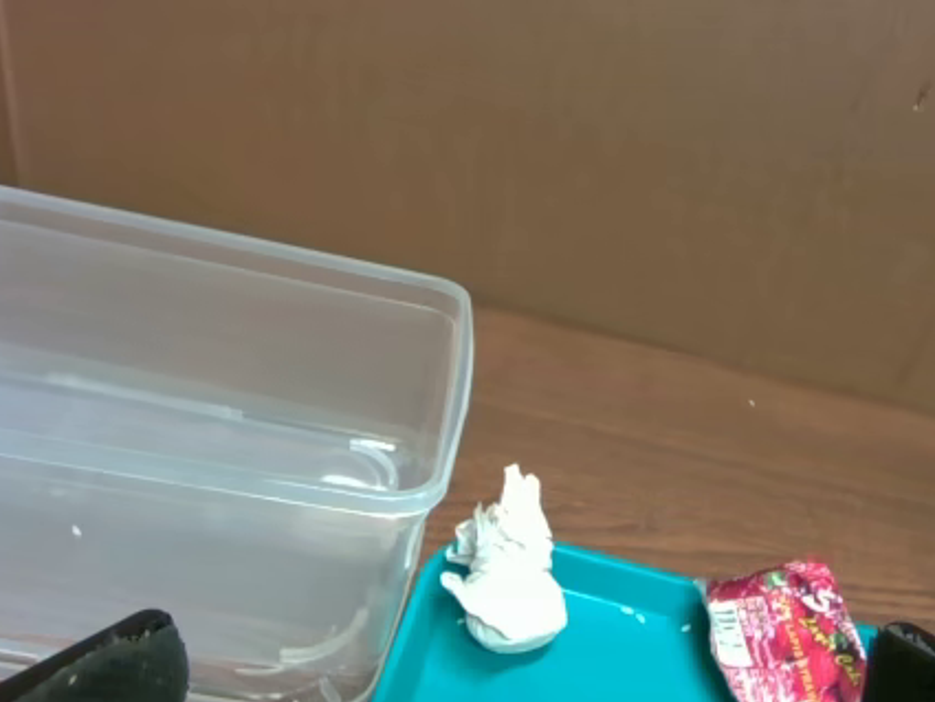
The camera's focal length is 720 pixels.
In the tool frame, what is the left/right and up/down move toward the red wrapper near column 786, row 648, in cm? To line the gripper up with the red wrapper near column 786, row 648 in its own frame, it should move 11.4 centimeters right and 16.4 centimeters down.
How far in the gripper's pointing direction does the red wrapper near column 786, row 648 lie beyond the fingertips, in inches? 6.4 inches ahead.
